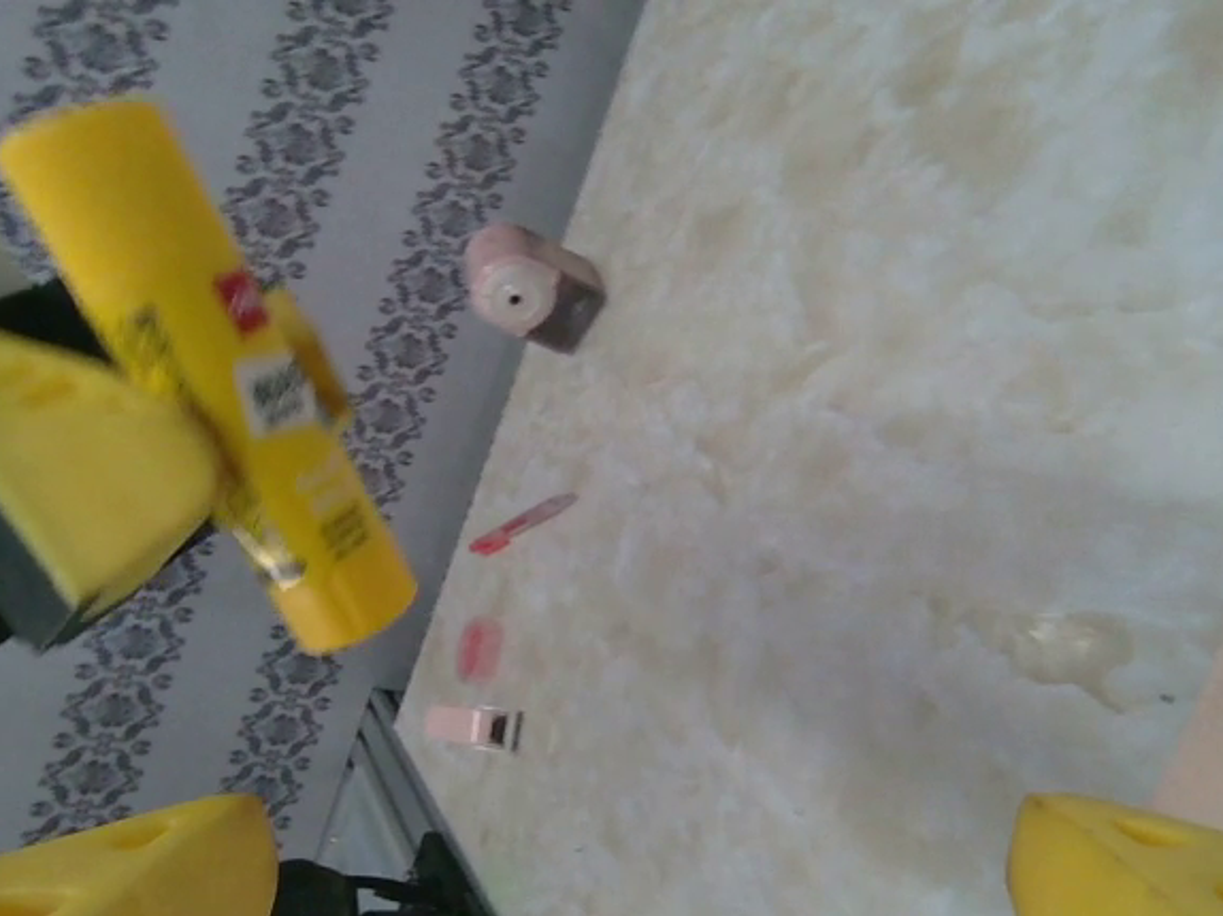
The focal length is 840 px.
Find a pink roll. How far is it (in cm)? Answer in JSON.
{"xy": [535, 288], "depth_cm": 56.5}
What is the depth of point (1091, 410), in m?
0.28
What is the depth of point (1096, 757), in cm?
25.1
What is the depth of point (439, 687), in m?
0.66
